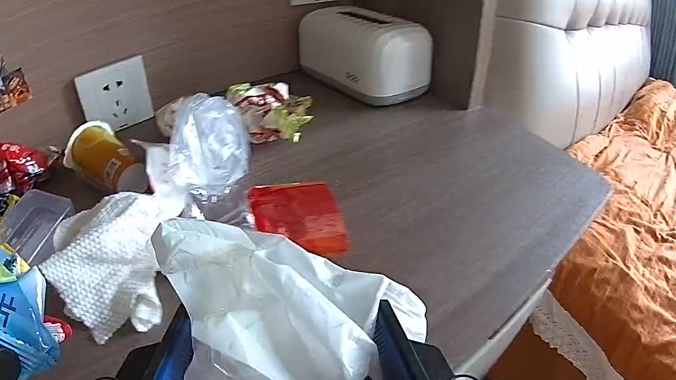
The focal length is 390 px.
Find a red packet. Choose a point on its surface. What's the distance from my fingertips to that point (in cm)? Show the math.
Where the fingertips would meet: pixel (287, 325), depth ~ 12.9 cm
Red packet: pixel (304, 214), depth ~ 24.9 cm
Forward = object depth - fingertip depth = 24.9 - 12.9 = 12.0 cm
Right of the fingertips ~ 1.2 cm
Down from the fingertips ~ -3.8 cm
Total distance = sqrt(forward**2 + right**2 + down**2) = sqrt(12.0**2 + 1.2**2 + (-3.8)**2) = 12.6 cm
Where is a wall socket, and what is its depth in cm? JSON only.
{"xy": [113, 93], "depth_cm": 42.0}
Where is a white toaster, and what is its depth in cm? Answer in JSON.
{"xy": [372, 55], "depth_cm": 40.7}
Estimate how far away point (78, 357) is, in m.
0.22
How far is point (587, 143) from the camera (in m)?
0.74
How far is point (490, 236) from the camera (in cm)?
28.1
